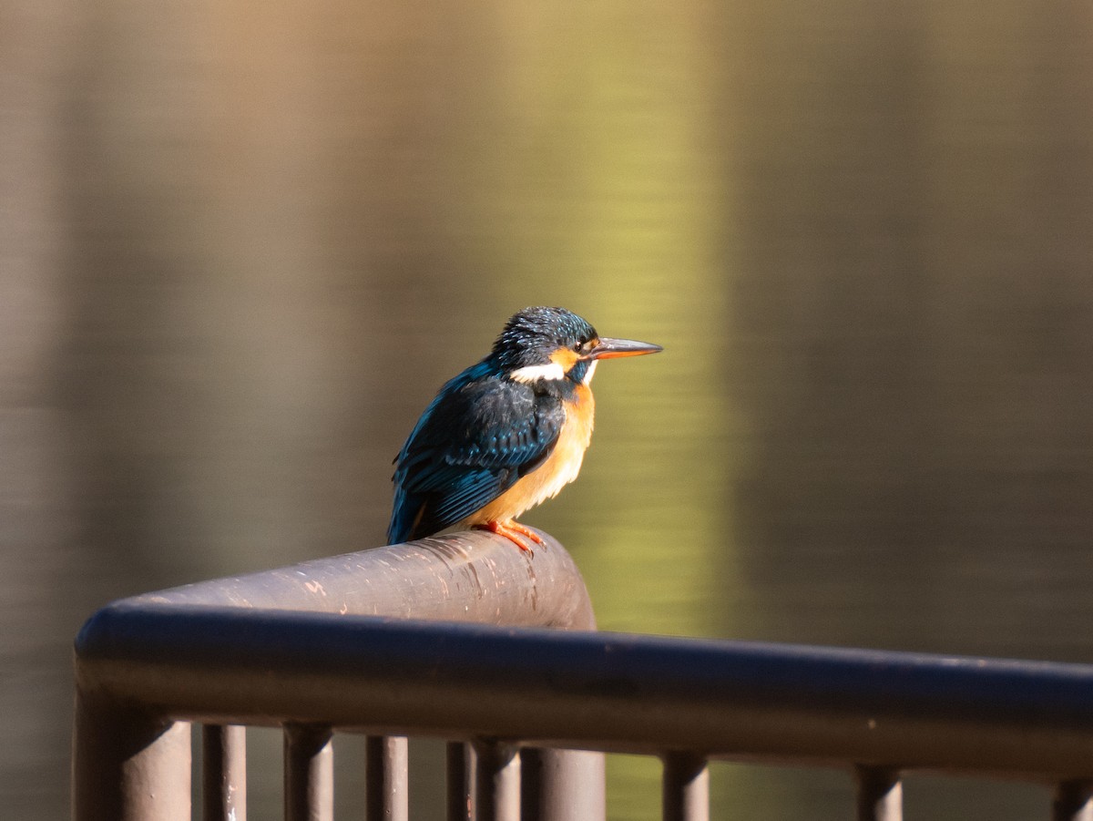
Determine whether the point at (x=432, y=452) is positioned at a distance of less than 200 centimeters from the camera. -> yes
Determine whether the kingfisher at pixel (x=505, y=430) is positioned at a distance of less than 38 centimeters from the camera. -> no
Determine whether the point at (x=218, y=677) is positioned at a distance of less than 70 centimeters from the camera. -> yes
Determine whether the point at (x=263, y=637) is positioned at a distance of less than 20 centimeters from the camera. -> no
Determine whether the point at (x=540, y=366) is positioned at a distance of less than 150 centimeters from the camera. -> yes
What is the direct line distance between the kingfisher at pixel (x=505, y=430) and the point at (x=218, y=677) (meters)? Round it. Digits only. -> 0.31
